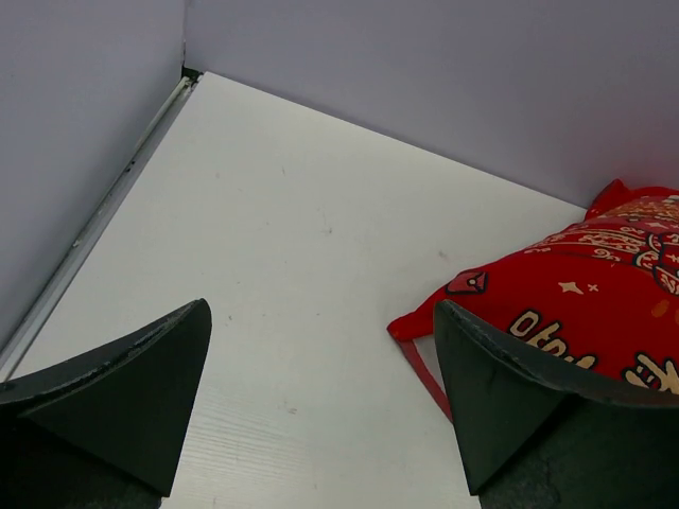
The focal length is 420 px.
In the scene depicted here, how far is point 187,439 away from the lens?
424 millimetres

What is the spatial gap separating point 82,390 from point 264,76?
0.784 meters

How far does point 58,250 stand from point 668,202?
88.8 centimetres

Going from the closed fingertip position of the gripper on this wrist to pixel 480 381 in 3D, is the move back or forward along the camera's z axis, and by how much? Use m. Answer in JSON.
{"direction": "back", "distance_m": 0.047}

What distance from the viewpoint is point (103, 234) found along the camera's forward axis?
52.1cm

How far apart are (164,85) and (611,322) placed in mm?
750

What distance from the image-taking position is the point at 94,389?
0.080 m

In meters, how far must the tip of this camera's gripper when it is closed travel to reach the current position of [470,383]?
0.058

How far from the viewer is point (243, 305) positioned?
20.69 inches

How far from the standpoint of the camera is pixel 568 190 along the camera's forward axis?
863 millimetres

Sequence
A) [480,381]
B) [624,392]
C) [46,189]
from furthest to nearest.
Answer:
1. [46,189]
2. [480,381]
3. [624,392]

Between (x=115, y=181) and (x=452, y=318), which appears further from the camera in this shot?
(x=115, y=181)

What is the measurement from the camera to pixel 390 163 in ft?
2.528

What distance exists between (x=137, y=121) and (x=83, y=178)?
5.91 inches

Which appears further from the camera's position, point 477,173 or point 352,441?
point 477,173

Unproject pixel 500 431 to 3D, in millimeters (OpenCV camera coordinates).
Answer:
(35, 37, 90)

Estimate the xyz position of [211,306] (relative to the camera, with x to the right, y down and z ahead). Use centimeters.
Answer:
(-15.4, 5.9, 51.2)

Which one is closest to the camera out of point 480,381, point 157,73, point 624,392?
point 624,392

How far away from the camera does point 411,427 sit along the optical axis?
0.503 m

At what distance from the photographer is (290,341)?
1.697ft

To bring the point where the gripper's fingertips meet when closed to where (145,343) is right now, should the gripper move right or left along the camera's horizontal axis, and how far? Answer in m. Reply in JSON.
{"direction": "left", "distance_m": 0.042}

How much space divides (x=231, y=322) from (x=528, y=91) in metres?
0.618

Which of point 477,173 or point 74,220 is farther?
point 477,173

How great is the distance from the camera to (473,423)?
0.354 feet

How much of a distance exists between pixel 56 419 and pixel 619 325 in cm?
53.1

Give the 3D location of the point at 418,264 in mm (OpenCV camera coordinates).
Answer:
(126, 8, 651)

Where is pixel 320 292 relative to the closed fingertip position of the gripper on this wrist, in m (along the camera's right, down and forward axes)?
(-0.017, 0.028, 0.421)
